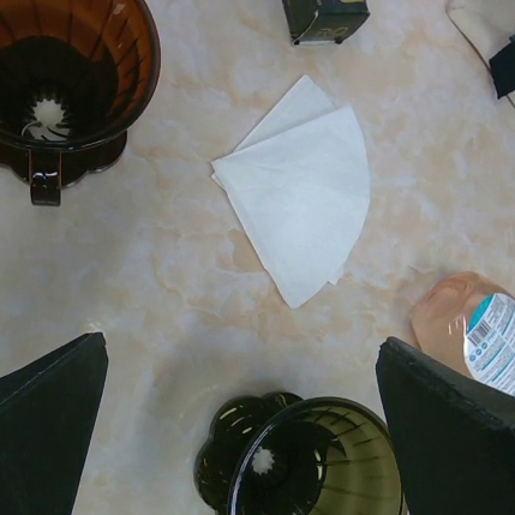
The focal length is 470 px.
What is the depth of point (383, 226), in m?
0.366
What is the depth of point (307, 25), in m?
0.327
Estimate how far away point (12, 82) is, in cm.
26.1
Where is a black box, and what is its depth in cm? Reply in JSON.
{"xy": [316, 21], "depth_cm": 32.0}
